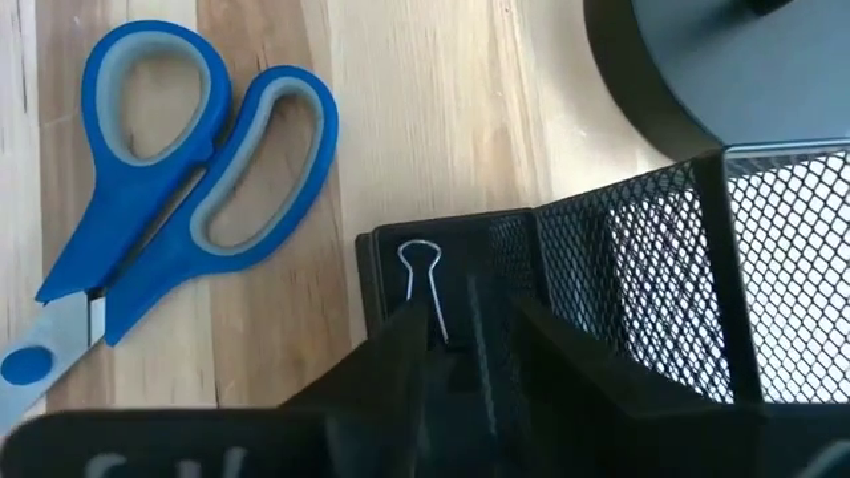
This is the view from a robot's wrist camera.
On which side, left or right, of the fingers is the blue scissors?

left

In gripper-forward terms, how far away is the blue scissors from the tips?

1.4 centimetres

